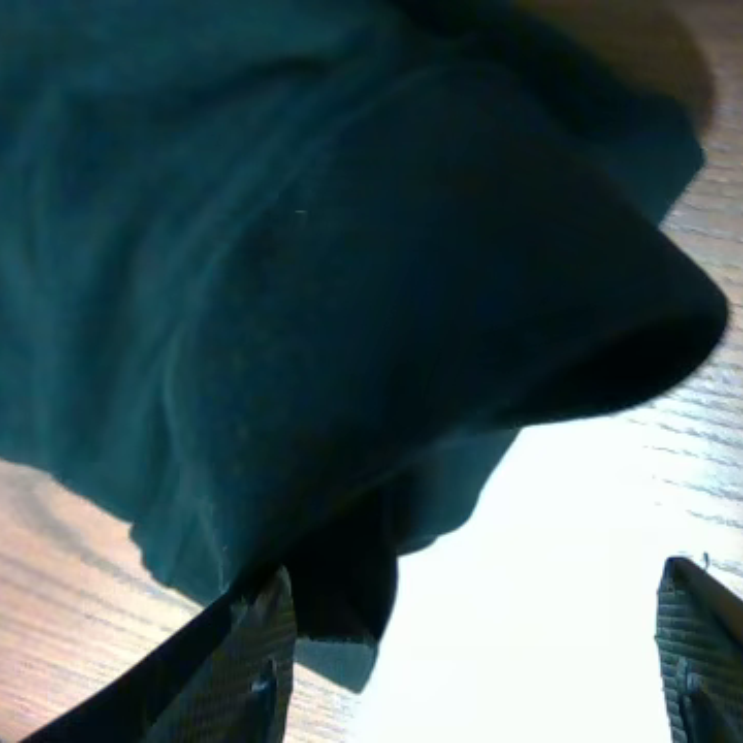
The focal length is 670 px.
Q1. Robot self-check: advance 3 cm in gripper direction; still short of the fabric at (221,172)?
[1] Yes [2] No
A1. 1

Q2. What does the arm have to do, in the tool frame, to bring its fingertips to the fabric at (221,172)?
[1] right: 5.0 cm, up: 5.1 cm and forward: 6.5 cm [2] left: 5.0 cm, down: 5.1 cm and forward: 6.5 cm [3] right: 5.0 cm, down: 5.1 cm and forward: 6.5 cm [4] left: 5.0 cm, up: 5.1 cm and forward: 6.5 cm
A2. 4

